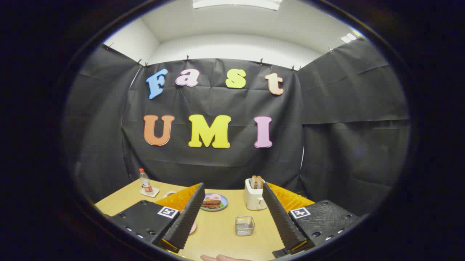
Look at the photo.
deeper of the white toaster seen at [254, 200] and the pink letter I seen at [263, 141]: pink letter I
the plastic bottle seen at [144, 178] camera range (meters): 0.507
